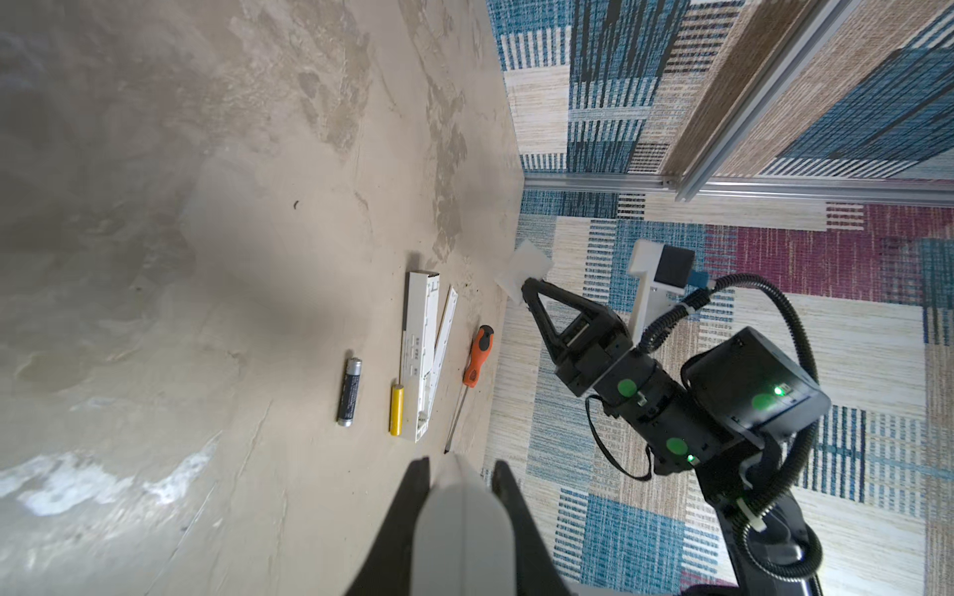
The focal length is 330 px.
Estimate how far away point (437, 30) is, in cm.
30.8
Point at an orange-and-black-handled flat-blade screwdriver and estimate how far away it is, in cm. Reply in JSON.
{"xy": [482, 346], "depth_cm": 55.2}
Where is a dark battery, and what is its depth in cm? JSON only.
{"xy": [353, 369], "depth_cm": 23.1}
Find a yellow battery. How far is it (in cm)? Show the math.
Location: (399, 388)
Edge pixels: (395, 436), (397, 384)
Apparent span = sqrt((397 - 395)^2 + (436 - 384)^2) = 52 px
Actual span ≈ 4.5 cm
Depth = focal length * actual span / apparent span = 330 * 4.5 / 52 = 28.6 cm
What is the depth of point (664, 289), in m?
0.287
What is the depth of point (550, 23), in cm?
48.2
